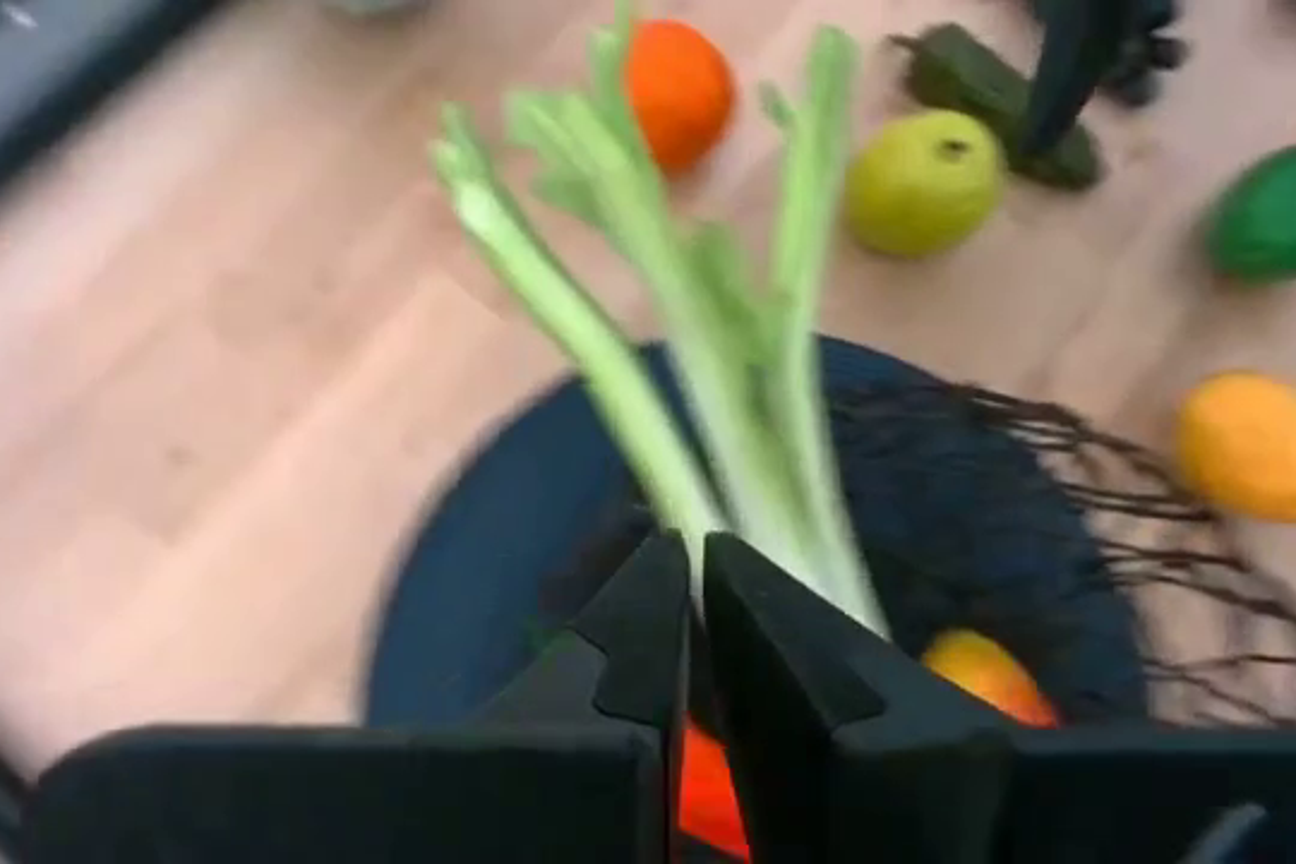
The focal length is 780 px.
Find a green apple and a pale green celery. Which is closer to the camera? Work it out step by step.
Green apple: pixel (927, 176), depth ≈ 37.2 cm
Pale green celery: pixel (627, 399), depth ≈ 25.0 cm
Depths: 25.0 < 37.2
Closer: pale green celery
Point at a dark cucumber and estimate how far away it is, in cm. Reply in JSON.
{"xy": [958, 80], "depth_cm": 42.6}
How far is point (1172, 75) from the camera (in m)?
0.463
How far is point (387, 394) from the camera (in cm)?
40.1
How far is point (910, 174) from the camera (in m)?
0.375
